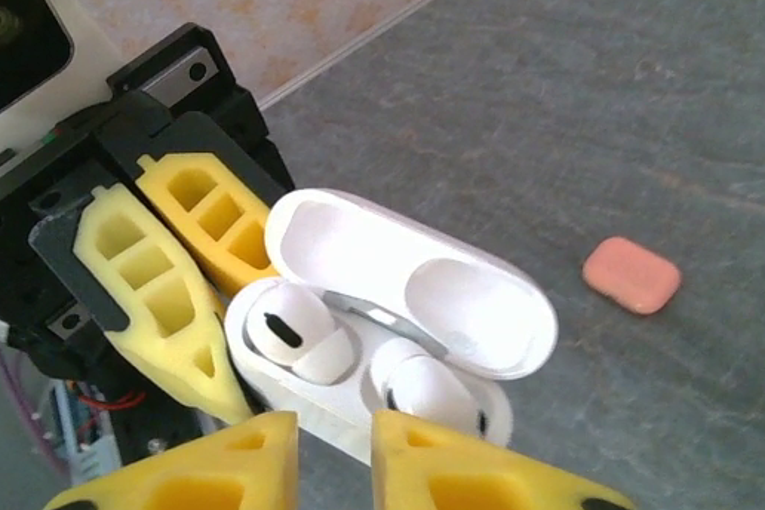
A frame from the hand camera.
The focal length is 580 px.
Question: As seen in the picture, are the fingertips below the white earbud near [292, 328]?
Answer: yes

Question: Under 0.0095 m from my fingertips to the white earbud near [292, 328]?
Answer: no

